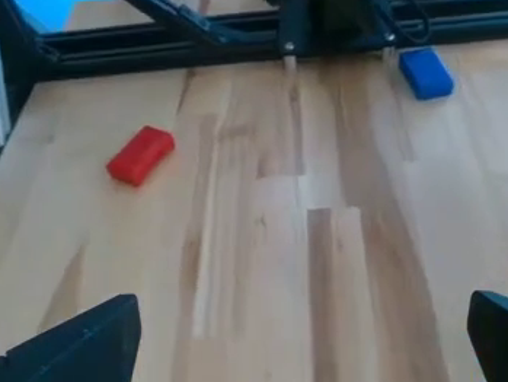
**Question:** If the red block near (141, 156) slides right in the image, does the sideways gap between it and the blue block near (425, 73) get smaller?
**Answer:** Yes

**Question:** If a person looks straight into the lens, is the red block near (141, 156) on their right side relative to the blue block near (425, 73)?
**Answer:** Yes

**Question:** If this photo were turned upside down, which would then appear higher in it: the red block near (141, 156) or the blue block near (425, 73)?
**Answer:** The red block

